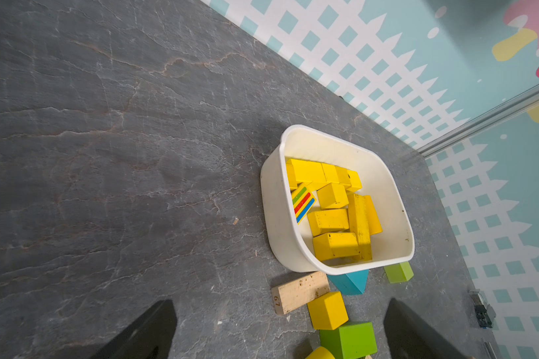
nearer item, the small yellow block located at x=326, y=309 vs the white bin	small yellow block
the small yellow block located at x=326, y=309 width across (m)	0.040
